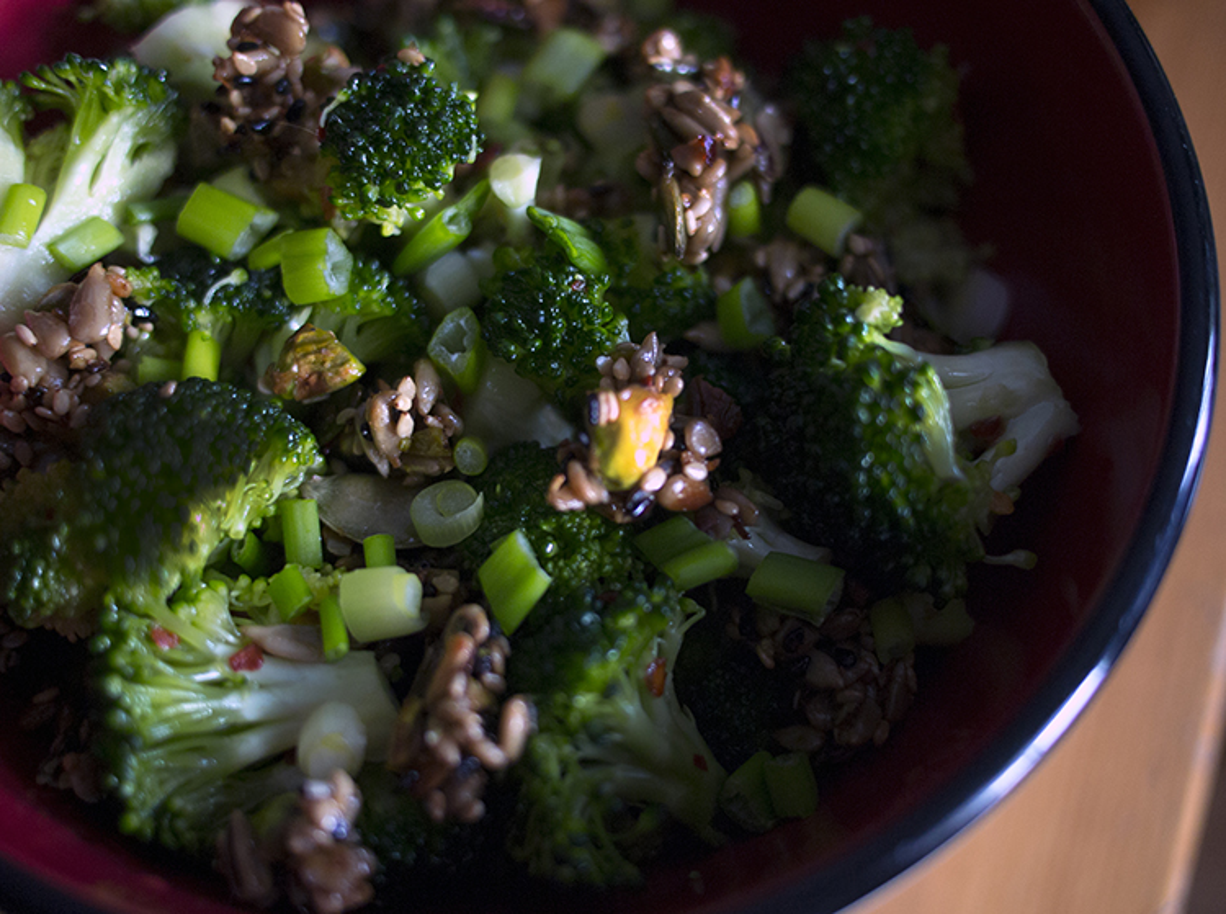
(1) From the camera's point of view, is the nut cluster at (703, 144) or the point at (450, 741) farther away? Return JSON.
Solution: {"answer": "nut cluster at (703, 144)"}
(2) Estimate the real-world distance between the point at (450, 741) and the nut cluster at (703, 144). Answer in mm. Return JSON.
Solution: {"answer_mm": 100}
(3) What's the 3D distance the broccoli floret at (886, 442) to the sliced green onion at (512, 581) (mm)? Return JSON.
Solution: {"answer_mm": 58}
(4) Estimate the distance from the camera to the broccoli floret at (886, 442). Answer in mm. Return JSON.
Solution: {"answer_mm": 177}
(5) The sliced green onion at (512, 581) — depth (mm)? Return JSON.
Solution: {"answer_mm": 175}
(6) Find the distance between the point at (451, 582) and the camera. Answer in mm. Return JSON.
Solution: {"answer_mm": 183}
(7) Given the point at (975, 28) and the point at (679, 510), return the one closer to the camera. Return JSON.
Solution: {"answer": "point at (679, 510)"}
